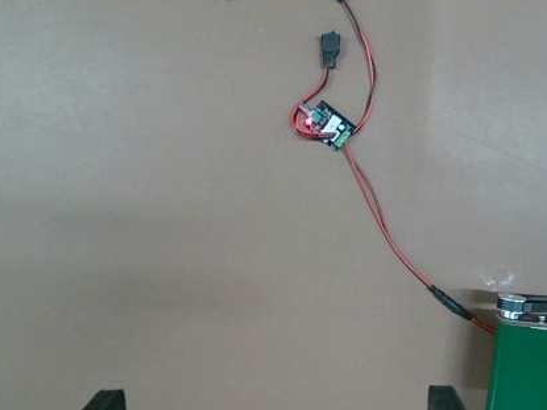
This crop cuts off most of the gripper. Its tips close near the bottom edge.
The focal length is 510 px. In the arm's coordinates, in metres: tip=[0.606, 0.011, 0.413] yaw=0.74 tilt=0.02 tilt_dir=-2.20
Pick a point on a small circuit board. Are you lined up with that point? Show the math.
Small circuit board: pixel (330, 121)
Spot straight below the gripper: (311, 226)
Offset right in the image ≈ 0.023 m
Offset up in the image ≈ 0.117 m
Image right, in the arm's axes = (cos(yaw), sin(yaw)) = (cos(0.74), sin(0.74)) = (0.738, 0.674)
Image up, in the arm's axes = (-sin(yaw), cos(yaw)) = (-0.674, 0.738)
Move = offset right × image right + offset up × image up = 0.023 × (0.738, 0.674) + 0.117 × (-0.674, 0.738) = (-0.062, 0.102) m
New position = tip + move = (0.606, 0.011) + (-0.062, 0.102) = (0.544, 0.113) m
Length of the move = √((-0.062)² + 0.102²) = 0.119 m
Lined up (within 0.02 m)? 0.119 ≥ 0.02, so no
